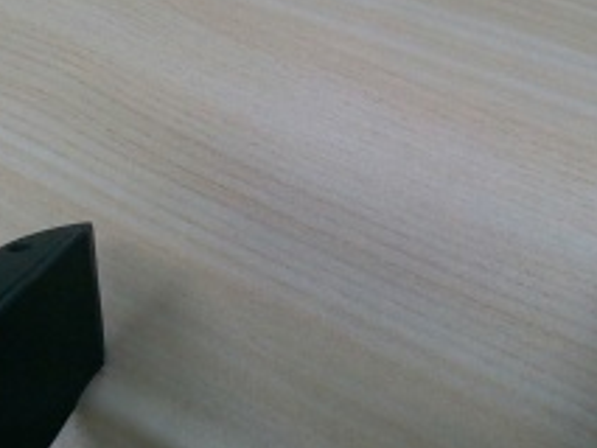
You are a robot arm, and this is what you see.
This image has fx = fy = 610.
> Is it more than 0.05 metres from the camera to the point at (158,320)? Answer yes or no.
Yes
> Which one is farther, camera-wise: the point at (51,79) or the point at (444,259)?
point at (51,79)
> Does the camera see the point at (93,152) from a shorter distance than the point at (475,379)? Answer yes or no.
No
> What distance separates the point at (292,399) from the camera (metres)? Leave out the unit.
0.097
> Need depth of the point at (522,186) from the camera. Answer in metres. Leave out the unit.
0.110
